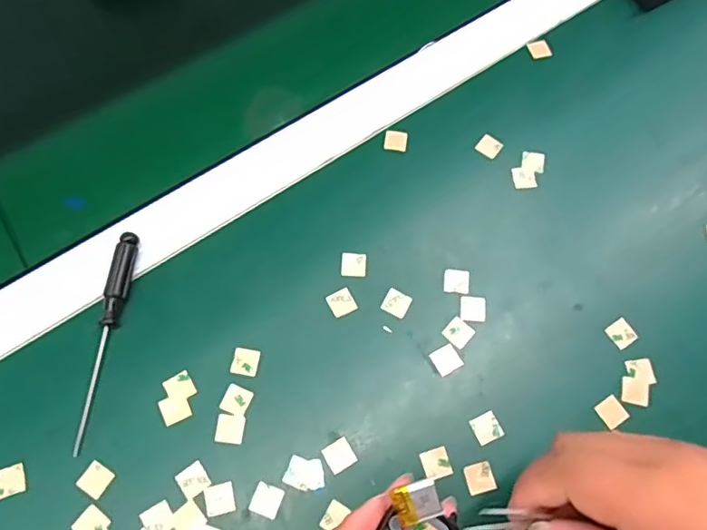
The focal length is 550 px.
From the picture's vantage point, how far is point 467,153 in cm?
39.5

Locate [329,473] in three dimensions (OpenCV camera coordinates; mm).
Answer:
(-14, 117, 312)

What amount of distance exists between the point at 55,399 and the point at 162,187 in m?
0.157

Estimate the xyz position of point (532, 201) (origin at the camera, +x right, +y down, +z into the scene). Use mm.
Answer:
(123, -44, 382)

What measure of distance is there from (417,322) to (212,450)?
5.62 inches

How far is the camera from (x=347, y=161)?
385 millimetres

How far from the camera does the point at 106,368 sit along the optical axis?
33.1 cm

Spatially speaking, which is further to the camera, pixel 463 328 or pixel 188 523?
pixel 463 328

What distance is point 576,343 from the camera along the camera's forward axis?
34.5 cm

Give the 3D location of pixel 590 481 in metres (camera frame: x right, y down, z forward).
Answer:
(0.096, 0.087, 0.224)

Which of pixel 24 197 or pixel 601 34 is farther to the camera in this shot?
pixel 601 34

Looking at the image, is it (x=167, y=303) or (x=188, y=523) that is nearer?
(x=188, y=523)

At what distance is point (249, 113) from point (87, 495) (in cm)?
27.1

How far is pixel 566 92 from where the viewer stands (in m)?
0.414

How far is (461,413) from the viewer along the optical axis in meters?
0.328

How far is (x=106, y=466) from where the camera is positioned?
31.2 cm

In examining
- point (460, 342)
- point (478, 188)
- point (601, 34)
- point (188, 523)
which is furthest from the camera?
point (601, 34)

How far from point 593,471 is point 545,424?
0.100 m

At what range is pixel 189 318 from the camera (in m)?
0.343

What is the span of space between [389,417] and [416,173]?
16.7cm

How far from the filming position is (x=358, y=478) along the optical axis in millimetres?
313

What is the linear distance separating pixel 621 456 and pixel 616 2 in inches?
14.84

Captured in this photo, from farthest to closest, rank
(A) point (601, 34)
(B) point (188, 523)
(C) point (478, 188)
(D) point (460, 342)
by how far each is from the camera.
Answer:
(A) point (601, 34)
(C) point (478, 188)
(D) point (460, 342)
(B) point (188, 523)
